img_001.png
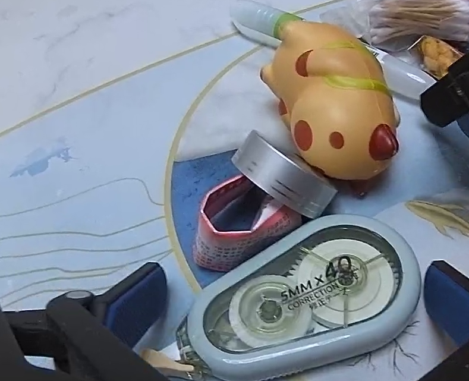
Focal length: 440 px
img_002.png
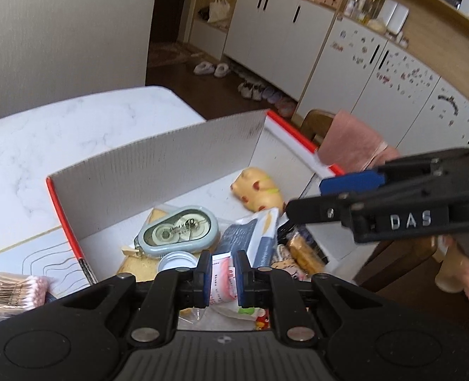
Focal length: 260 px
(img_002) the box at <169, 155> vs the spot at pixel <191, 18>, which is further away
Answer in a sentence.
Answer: Of the box at <169, 155> and the spot at pixel <191, 18>, the one farther from the camera is the spot at pixel <191, 18>.
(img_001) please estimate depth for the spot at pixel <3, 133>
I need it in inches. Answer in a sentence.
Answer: Measured from the camera, the spot at pixel <3, 133> is 9.6 in away.
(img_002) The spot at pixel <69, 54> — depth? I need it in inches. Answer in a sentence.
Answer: From the lens, the spot at pixel <69, 54> is about 34.3 in away.
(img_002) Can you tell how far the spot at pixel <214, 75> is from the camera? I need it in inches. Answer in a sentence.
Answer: The z-distance from the camera to the spot at pixel <214, 75> is 94.5 in.
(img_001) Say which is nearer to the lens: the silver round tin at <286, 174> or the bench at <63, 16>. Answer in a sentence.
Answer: Comparing the silver round tin at <286, 174> with the bench at <63, 16>, the nearer to the camera is the silver round tin.
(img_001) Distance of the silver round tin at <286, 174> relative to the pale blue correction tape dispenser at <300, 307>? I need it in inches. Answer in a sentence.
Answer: Measured point to point, the pale blue correction tape dispenser at <300, 307> and the silver round tin at <286, 174> are 1.8 in apart.
